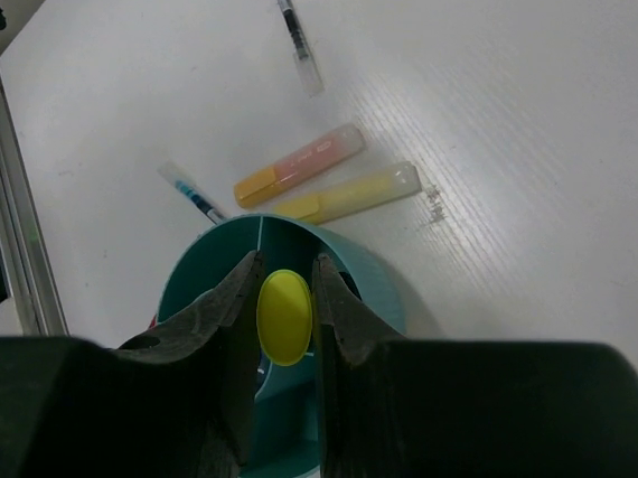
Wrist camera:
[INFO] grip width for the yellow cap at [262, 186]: 2.4 cm
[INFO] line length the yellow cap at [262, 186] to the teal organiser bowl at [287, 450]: 19.1 cm
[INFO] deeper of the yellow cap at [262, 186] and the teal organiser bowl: the yellow cap
